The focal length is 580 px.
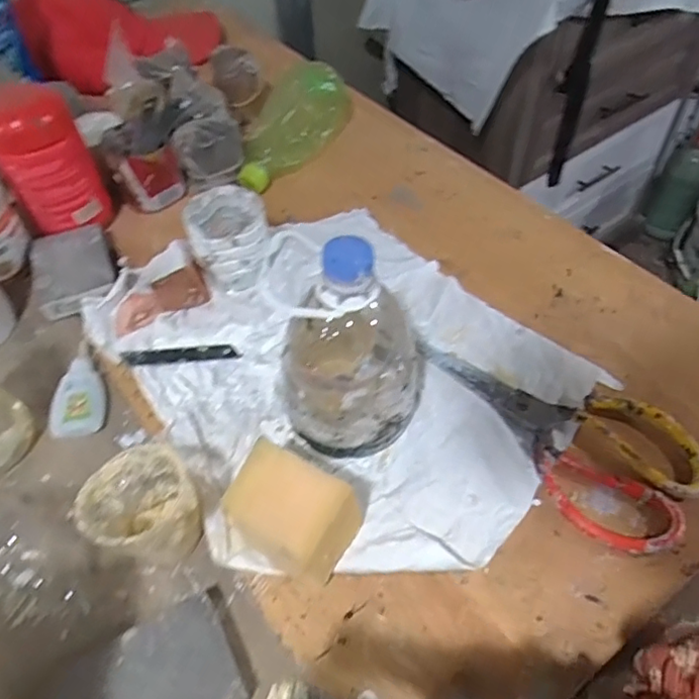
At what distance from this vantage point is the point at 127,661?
34.2cm

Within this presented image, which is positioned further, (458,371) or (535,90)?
(535,90)

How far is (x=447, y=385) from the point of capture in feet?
1.557

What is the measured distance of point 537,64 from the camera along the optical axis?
94.1 cm

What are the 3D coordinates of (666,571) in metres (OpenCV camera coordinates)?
(0.211, 0.147, 0.386)

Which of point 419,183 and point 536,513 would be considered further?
point 419,183

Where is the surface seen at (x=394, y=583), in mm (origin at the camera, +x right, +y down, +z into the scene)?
(30, 157, 390)

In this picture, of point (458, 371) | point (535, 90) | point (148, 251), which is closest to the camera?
point (458, 371)

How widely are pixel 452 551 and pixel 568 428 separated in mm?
137

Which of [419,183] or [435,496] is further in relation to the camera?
[419,183]

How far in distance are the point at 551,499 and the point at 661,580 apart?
3.26 inches

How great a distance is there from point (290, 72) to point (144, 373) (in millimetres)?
514

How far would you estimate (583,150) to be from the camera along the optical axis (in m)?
1.277

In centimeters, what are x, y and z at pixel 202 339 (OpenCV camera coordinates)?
(-13.3, -0.9, 52.3)

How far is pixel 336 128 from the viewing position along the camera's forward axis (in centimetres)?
71.0

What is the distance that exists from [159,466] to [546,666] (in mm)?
278

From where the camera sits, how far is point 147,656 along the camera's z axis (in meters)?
0.343

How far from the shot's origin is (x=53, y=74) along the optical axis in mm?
773

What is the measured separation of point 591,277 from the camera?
0.551 metres

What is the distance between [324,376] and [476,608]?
18.0 centimetres

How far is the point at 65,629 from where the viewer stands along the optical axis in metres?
0.376

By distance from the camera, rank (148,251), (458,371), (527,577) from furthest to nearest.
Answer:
(148,251), (458,371), (527,577)

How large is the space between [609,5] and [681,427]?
883 millimetres
